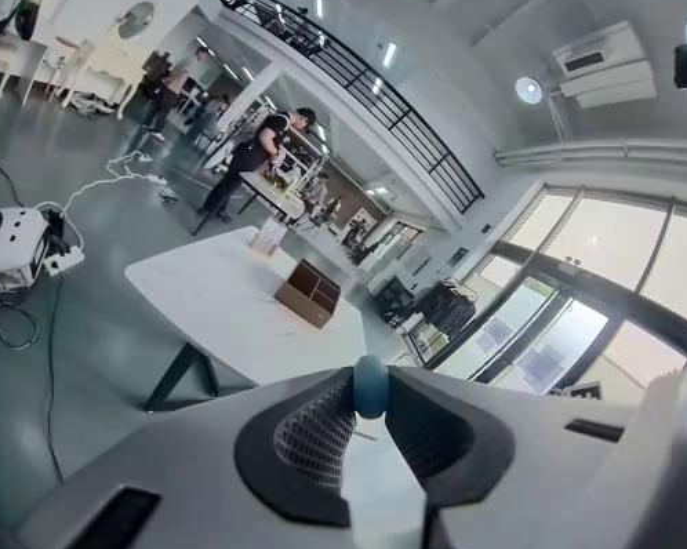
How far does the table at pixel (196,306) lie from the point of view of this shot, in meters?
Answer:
0.407m
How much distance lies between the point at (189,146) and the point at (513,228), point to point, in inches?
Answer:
266.4in
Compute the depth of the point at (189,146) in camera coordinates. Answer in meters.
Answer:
3.407m
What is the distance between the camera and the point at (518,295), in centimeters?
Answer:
253.1cm
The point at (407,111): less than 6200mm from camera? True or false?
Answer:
True
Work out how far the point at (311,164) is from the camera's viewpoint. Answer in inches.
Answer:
158.7in
